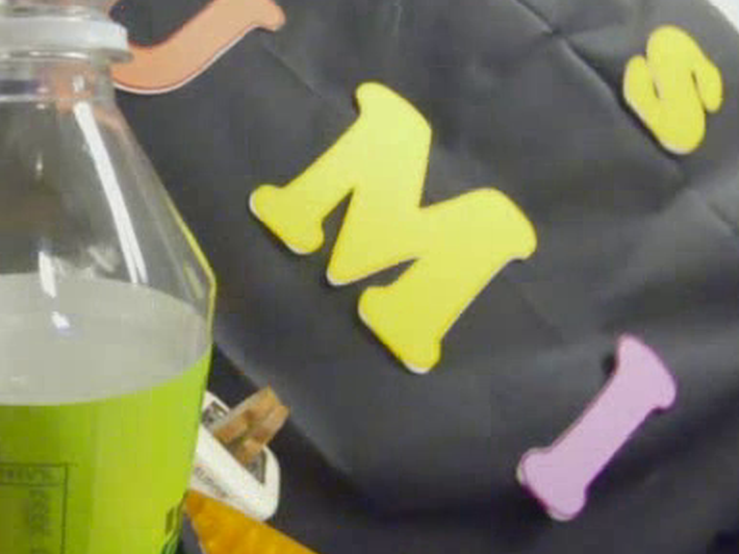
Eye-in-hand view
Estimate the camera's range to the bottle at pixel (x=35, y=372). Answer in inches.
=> 3.1
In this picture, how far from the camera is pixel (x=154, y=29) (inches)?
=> 30.1
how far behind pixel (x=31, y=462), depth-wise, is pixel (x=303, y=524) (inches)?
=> 27.1
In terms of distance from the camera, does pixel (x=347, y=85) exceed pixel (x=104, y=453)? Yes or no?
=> yes
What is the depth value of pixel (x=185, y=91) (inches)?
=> 30.3
